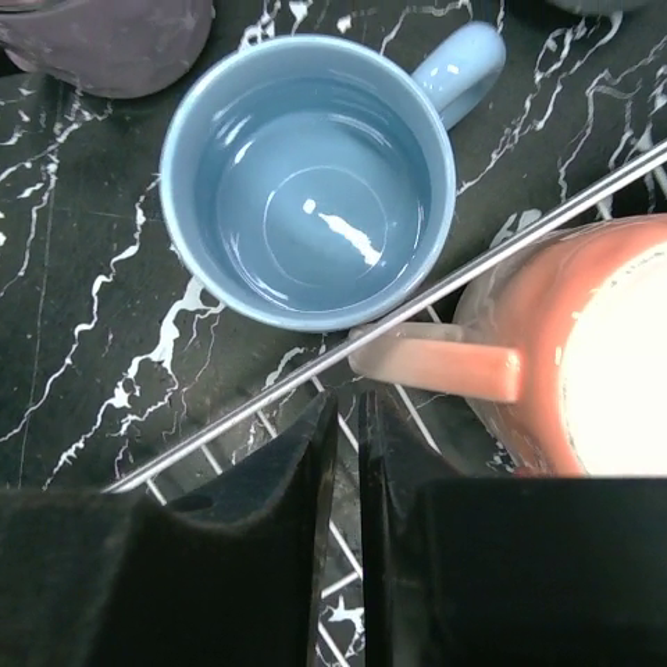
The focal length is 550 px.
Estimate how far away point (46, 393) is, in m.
0.25
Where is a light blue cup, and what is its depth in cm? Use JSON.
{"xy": [309, 184], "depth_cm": 24.3}
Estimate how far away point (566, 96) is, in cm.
25.3
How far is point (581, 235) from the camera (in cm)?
15.0
